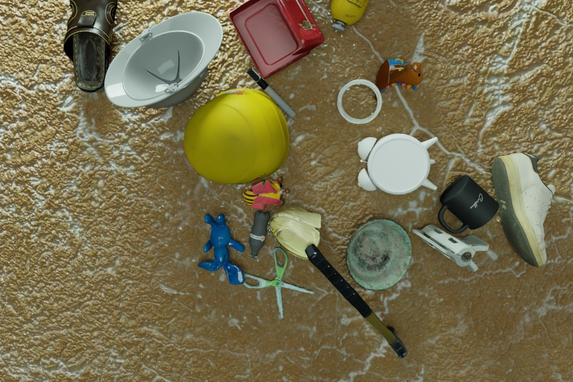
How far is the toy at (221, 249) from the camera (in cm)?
109.7
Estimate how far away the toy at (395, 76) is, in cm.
101.8
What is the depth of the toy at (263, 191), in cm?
107.3
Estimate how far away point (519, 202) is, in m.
0.970
